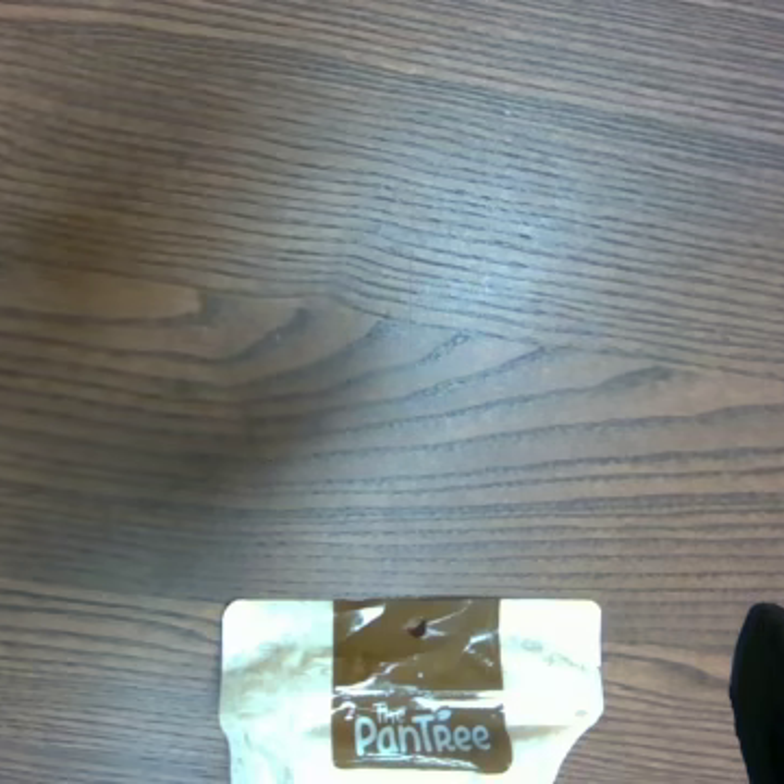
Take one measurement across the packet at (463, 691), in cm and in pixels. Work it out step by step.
Real size: about 15.8 cm
Edges: (221, 691), (599, 691)
Size in pixels = 599 - 221 = 378 px
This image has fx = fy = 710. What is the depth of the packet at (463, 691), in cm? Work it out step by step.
Depth = focal length * real size / size in pixels = 710 * 15.8 / 378 = 29.7 cm
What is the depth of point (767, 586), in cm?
30.2
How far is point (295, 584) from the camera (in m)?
0.285
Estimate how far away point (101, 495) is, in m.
0.272
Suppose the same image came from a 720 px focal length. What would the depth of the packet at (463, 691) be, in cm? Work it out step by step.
Depth = focal length * real size / size in pixels = 720 * 15.8 / 378 = 30.1 cm
